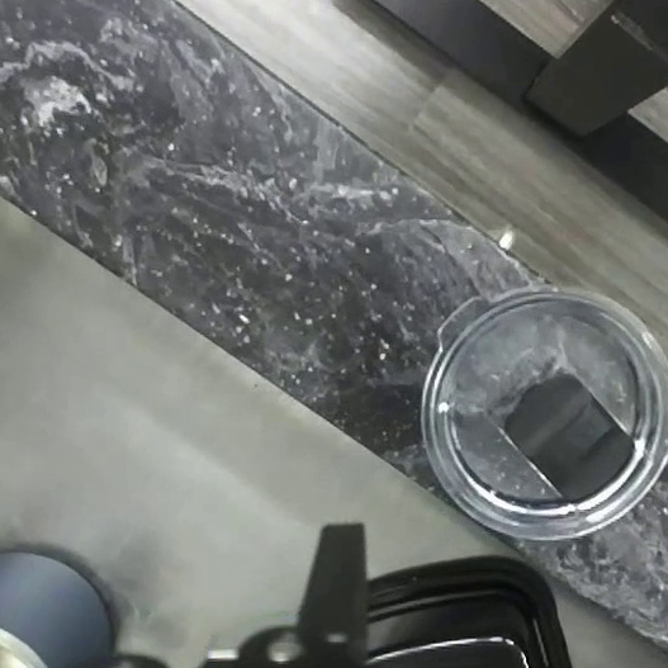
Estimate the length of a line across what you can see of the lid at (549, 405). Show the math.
Real span: about 8.6 cm
Edges: (549, 290), (549, 539)
Span in the image = 539 - 290 = 249 px
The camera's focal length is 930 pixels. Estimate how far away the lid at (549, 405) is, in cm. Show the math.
Depth = focal length * real span / span in the image = 930 * 8.6 / 249 = 32.1 cm
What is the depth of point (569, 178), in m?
1.137
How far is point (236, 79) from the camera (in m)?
0.307
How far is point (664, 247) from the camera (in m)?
1.163
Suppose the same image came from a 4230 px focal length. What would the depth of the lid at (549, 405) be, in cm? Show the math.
Depth = focal length * real span / span in the image = 4230 * 8.6 / 249 = 146.1 cm
